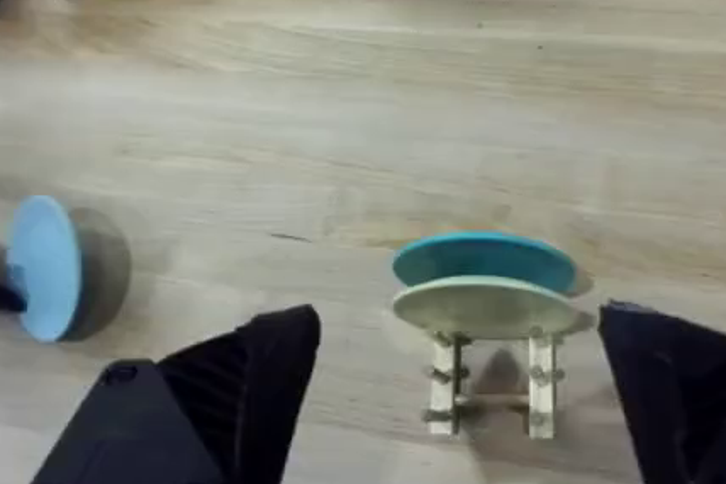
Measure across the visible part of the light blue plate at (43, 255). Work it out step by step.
Physical size ≈ 11.5 cm
Opposite edges: (44, 197), (44, 340)
Size in the image = 340 - 197 = 143 px
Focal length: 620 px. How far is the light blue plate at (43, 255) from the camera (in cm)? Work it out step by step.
Depth = focal length * physical size / size in the image = 620 * 11.5 / 143 = 49.9 cm
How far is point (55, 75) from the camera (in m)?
0.561
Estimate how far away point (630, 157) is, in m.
0.455
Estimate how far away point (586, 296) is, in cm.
43.8
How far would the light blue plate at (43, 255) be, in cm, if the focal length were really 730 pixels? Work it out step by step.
Depth = focal length * physical size / size in the image = 730 * 11.5 / 143 = 58.7 cm
